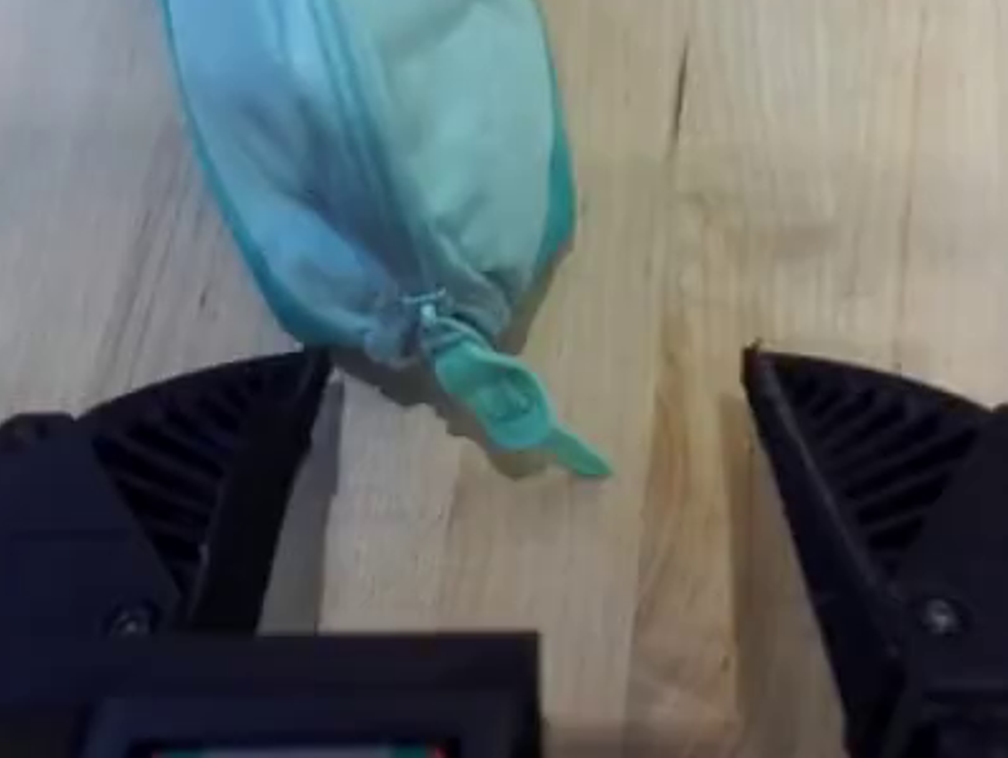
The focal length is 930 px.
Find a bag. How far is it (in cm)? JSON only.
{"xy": [355, 26], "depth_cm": 16.3}
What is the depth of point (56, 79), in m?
0.24
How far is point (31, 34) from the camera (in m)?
0.25
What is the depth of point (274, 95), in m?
0.17
